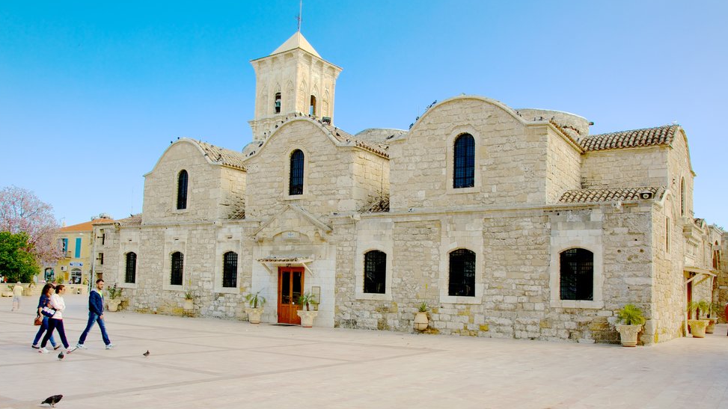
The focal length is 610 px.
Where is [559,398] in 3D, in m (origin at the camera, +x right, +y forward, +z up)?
(2.69, 8.41, -2.68)

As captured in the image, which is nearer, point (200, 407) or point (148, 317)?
point (200, 407)

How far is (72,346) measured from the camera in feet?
43.9

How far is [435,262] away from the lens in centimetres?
1870

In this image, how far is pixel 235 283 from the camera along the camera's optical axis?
23442 mm

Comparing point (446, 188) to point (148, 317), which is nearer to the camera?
point (446, 188)

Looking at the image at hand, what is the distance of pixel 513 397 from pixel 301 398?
2.92 m

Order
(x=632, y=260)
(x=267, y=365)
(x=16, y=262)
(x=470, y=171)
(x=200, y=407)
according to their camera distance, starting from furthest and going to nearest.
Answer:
(x=16, y=262), (x=470, y=171), (x=632, y=260), (x=267, y=365), (x=200, y=407)

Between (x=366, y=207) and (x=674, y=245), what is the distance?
9.77 meters

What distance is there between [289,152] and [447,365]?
12685 millimetres

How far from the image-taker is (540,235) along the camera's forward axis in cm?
1705

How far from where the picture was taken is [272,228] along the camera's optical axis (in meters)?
22.1

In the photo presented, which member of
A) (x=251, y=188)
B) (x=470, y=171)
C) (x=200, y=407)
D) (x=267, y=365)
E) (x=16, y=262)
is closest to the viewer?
(x=200, y=407)

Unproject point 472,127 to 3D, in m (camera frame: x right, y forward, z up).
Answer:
(3.30, 18.56, 2.35)

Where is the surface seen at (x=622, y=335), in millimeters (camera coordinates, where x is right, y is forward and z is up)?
(6487, 15300, -3282)

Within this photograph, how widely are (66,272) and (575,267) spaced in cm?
5229

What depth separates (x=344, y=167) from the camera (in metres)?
20.9

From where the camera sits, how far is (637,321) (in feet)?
50.3

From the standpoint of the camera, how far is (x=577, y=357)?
13.2 metres

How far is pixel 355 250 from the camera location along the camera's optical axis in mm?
20213

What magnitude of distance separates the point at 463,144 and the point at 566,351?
7200mm

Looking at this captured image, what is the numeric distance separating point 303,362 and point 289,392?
326 centimetres

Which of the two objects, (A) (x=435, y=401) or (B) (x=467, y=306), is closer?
(A) (x=435, y=401)
